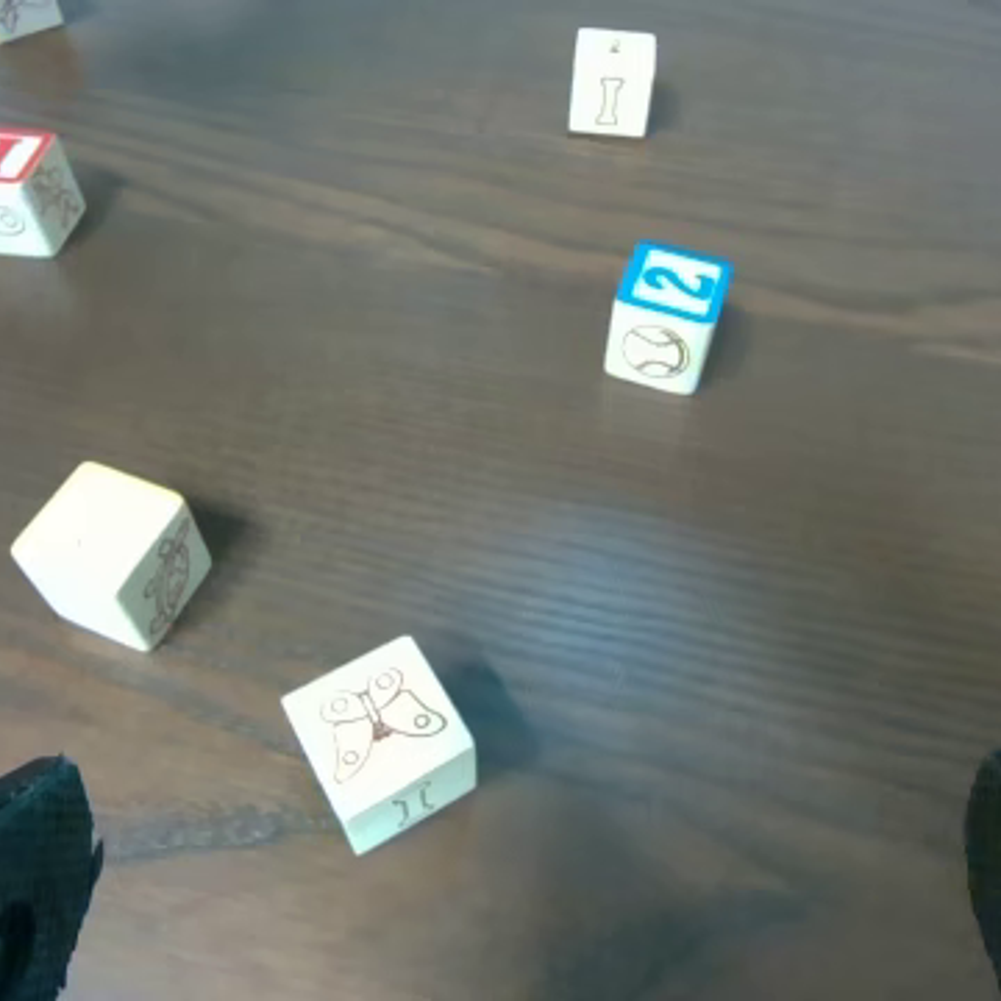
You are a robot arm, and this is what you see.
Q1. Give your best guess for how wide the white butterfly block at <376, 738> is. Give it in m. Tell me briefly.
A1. Just about 0.031 metres.

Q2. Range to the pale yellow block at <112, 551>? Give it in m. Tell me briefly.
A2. Around 0.202 metres.

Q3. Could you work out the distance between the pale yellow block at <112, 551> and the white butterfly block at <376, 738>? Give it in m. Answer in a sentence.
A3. That's roughly 0.075 metres.

